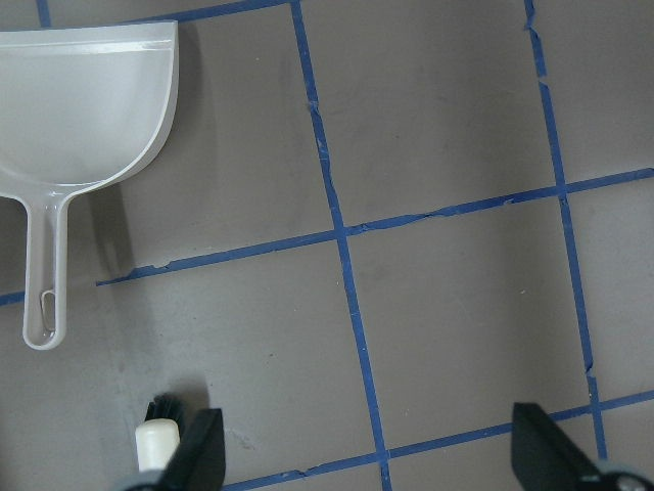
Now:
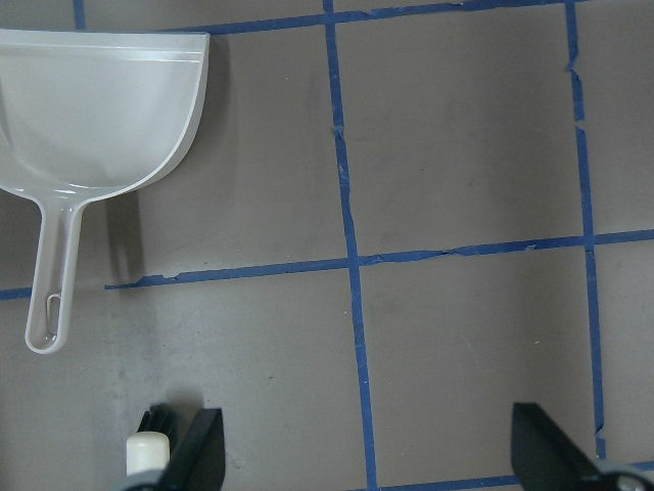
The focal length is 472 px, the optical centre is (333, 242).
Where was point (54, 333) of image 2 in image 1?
[52, 330]
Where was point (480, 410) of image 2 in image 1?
[476, 363]
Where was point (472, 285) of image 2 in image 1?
[457, 244]
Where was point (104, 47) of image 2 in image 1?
[72, 43]
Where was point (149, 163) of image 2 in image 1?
[129, 155]
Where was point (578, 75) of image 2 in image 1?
[537, 32]
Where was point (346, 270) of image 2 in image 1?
[335, 242]
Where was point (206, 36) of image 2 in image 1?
[174, 23]
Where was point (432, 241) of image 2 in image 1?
[414, 206]
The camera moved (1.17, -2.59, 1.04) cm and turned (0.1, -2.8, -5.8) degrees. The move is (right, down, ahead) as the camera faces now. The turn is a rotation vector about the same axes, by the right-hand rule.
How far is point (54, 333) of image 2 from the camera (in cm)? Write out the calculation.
Match in image 1: (52, 330)
Lens distortion: small
With the camera's turn undone = (52, 330) rotated by (-0.1, 2.8, 5.8) degrees = (75, 301)
Disparity in y = 301 - 333 = -32 px
Pixels from centre = 301 - 242 = 59 px
Depth = (focal length * move down - pixels from centre * move ahead) / disparity = (472 * (-2.59) - 59 * 1.04) / (-32) = (-1222.48 - 61.36) / (-32) = -1283.84 / (-32) = 40.1 cm
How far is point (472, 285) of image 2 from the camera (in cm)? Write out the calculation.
Match in image 1: (457, 244)
Lens distortion: small
With the camera's turn undone = (457, 244) rotated by (-0.1, 2.8, 5.8) degrees = (481, 259)
Disparity in y = 259 - 285 = -26 px
Pixels from centre = 259 - 242 = 17 px
Depth = (focal length * move down - pixels from centre * move ahead) / disparity = (472 * (-2.59) - 17 * 1.04) / (-26) = (-1222.48 - 17.68) / (-26) = -1240.16 / (-26) = 47.7 cm
